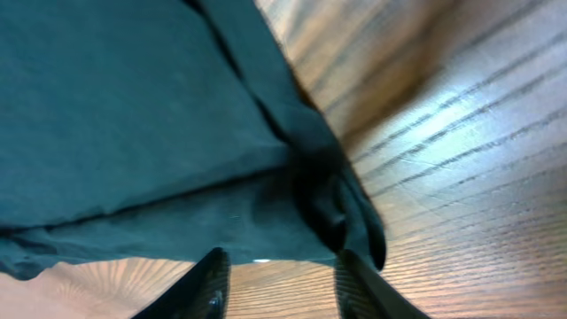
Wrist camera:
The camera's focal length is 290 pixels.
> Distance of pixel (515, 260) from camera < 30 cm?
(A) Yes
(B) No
(A)
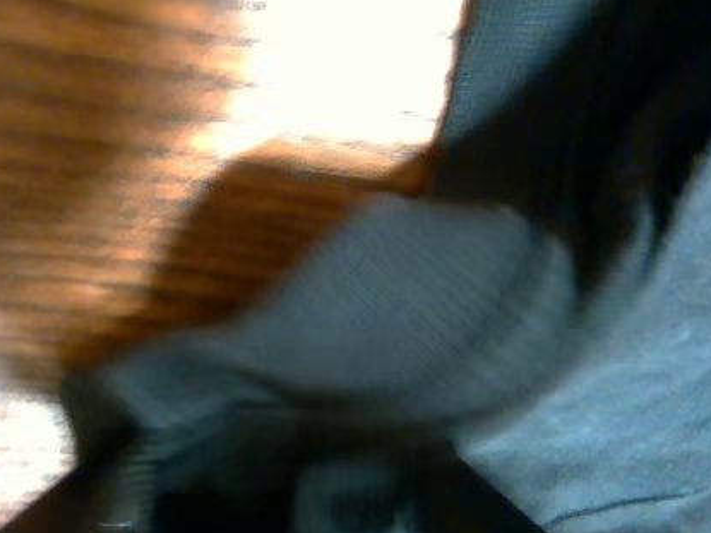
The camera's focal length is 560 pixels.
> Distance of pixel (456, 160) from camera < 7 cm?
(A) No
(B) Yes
(A)
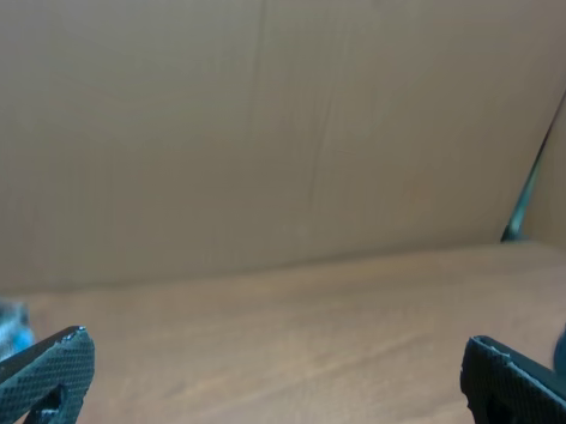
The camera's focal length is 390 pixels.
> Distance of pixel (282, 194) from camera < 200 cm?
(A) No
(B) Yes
(B)
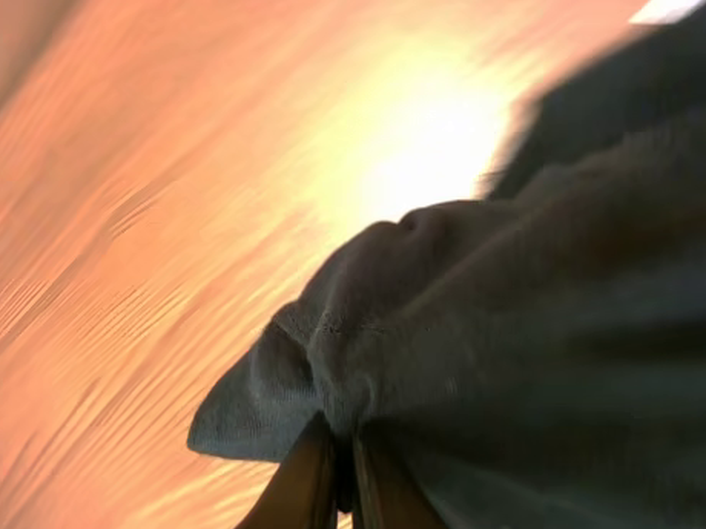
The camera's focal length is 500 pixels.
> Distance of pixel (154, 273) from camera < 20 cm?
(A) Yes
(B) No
(B)
